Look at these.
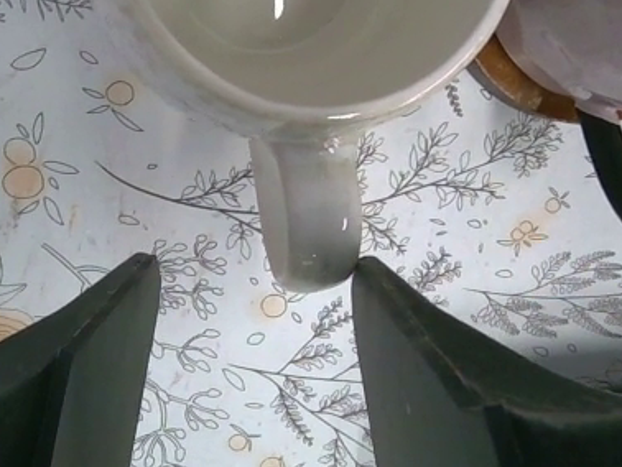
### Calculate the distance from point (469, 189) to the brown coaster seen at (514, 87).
39 millimetres or so.

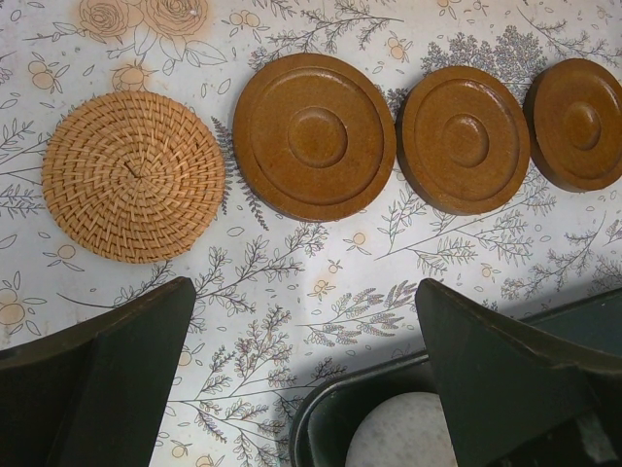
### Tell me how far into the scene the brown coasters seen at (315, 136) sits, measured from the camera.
That's 248 millimetres.

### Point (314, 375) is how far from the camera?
It's roughly 246 millimetres from the lens.

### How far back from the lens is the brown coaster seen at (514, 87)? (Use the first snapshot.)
Its depth is about 211 millimetres.

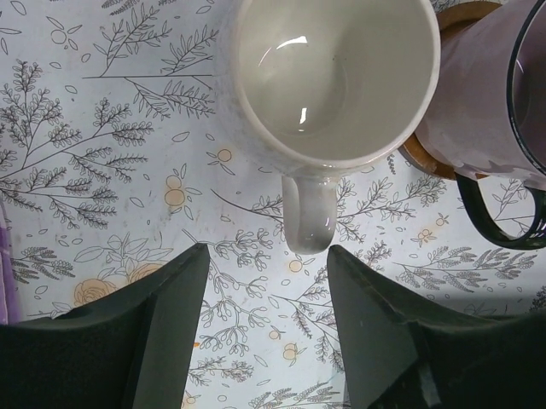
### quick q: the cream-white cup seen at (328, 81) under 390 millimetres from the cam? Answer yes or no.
yes

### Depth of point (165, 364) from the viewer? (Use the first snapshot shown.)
That's 225 millimetres.

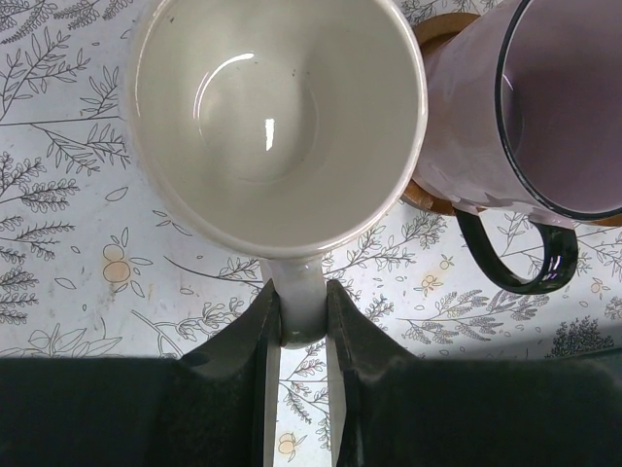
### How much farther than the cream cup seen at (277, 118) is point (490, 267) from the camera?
Point (490, 267) is 32 millimetres farther back.

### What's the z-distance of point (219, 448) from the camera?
Roughly 53 millimetres from the viewpoint.

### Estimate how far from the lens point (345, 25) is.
That's 113 millimetres.

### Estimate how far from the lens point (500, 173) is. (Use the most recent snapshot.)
I'd say 130 millimetres.

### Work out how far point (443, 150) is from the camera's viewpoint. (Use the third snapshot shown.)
Roughly 186 millimetres.

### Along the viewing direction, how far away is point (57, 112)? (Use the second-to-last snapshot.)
Roughly 197 millimetres.

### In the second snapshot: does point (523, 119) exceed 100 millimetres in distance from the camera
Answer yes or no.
yes

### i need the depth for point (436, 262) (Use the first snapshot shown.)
Approximately 235 millimetres.

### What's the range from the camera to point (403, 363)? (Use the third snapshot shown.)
About 64 millimetres from the camera.

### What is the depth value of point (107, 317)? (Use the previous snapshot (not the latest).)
It's about 69 millimetres away.

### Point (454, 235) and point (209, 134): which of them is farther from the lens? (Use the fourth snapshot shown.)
Point (454, 235), by depth.

